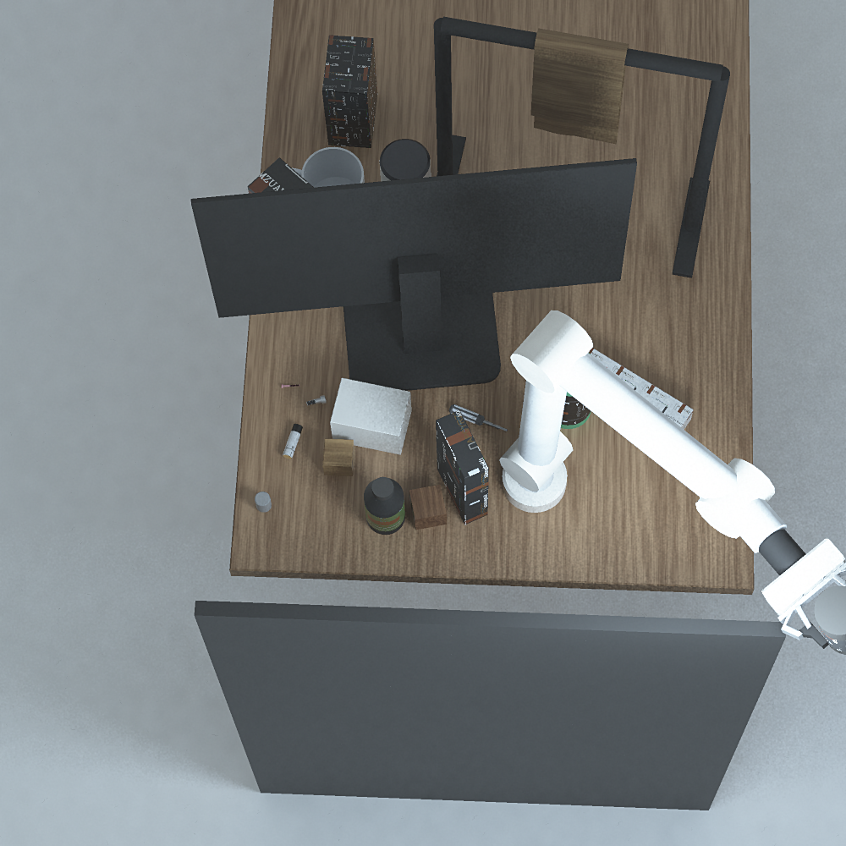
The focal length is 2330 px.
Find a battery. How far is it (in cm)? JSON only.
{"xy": [293, 441], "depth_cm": 333.7}
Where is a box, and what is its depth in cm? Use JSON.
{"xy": [462, 467], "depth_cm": 312.8}
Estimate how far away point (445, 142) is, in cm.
335.3
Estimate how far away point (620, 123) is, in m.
3.532
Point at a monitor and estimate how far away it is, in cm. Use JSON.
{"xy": [418, 259], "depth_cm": 314.5}
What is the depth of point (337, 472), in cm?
331.8
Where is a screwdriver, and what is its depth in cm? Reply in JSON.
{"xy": [475, 417], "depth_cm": 334.3}
